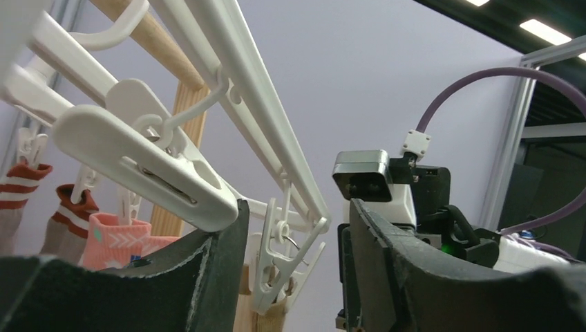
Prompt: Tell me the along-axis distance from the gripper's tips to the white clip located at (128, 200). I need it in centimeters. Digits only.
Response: 10.1

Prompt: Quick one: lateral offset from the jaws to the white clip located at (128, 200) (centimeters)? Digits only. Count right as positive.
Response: -18.7

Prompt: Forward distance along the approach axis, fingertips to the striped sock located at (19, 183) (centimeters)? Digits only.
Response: 12.5

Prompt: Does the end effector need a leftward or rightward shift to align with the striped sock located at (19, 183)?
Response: left

